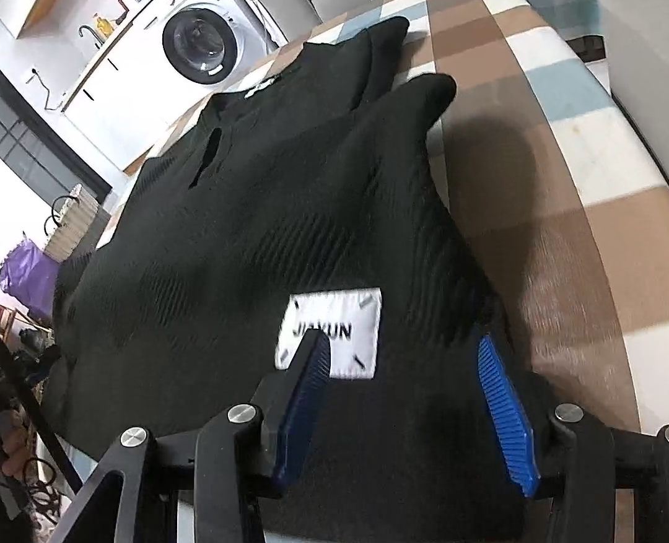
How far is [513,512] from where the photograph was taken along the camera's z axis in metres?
0.11

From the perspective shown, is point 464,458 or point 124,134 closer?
point 464,458

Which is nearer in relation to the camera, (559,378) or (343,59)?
(559,378)

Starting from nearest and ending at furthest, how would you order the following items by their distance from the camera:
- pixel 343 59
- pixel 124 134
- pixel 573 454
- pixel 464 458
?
pixel 573 454 → pixel 464 458 → pixel 343 59 → pixel 124 134

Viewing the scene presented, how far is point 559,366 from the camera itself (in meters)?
0.13

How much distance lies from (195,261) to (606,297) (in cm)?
27.8

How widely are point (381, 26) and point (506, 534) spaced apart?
0.46 meters

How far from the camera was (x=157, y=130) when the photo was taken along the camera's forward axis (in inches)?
106.21

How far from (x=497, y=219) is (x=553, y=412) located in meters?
0.13

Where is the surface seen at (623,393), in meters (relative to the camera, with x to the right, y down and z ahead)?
(0.108, 0.050, 0.109)

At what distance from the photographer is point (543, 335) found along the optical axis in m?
0.14

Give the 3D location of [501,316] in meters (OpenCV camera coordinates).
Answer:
(0.071, 0.020, 0.150)

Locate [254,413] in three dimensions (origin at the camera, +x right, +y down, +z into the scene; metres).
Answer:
(-0.019, 0.032, 0.081)

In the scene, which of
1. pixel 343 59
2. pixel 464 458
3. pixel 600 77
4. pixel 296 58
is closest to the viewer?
pixel 464 458

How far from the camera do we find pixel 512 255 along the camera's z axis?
0.553 ft

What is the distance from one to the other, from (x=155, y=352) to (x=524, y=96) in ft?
1.10

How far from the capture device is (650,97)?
0.444 ft

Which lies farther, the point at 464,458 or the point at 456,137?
the point at 456,137

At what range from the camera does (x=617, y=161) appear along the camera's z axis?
155 millimetres

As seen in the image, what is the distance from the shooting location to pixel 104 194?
10.000ft

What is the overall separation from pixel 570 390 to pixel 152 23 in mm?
2624

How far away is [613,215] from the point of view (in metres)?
0.14

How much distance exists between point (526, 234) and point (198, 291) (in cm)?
22.7
